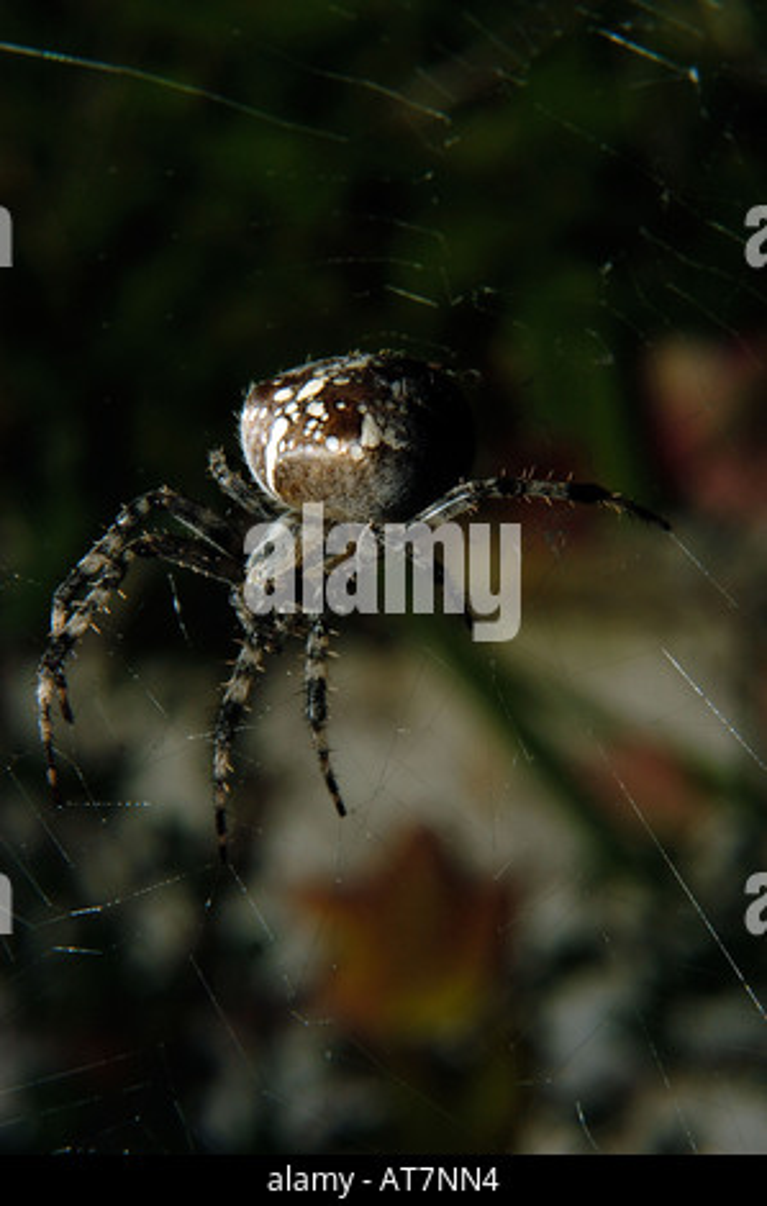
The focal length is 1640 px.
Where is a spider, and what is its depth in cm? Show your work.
Location: (291, 465)
Endpoints: (39, 717), (460, 399)
Apparent size = sqrt((460 - 39)^2 + (717 - 399)^2) = 528 px
True size: about 2.1 cm
Depth = focal length * true size / apparent size = 1640 * 2.1 / 528 = 6.5 cm
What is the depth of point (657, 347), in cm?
8.6
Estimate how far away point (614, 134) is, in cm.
8.3
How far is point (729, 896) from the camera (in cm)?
7.4
